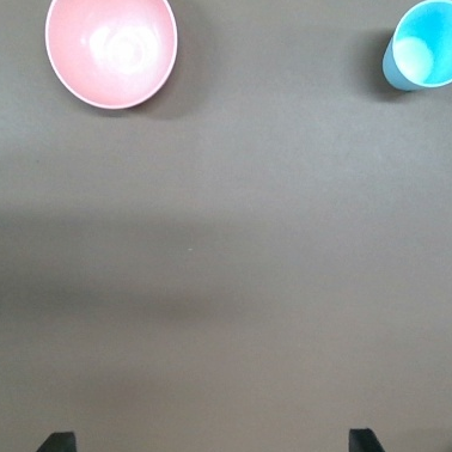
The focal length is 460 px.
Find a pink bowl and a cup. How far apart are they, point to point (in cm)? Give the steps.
Pink bowl: at (111, 26), depth ≈ 49.7 cm
Cup: at (432, 47), depth ≈ 49.1 cm
Difference across the image ≈ 34.5 cm
Depth difference = 49.7 − 49.1 = 0.6 cm
Distance = √(difference across the image² + depth difference²) = √(34.5² + 0.6²) = 34.5 cm
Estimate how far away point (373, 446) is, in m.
0.134
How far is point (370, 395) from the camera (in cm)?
58.4
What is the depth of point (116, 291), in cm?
57.1
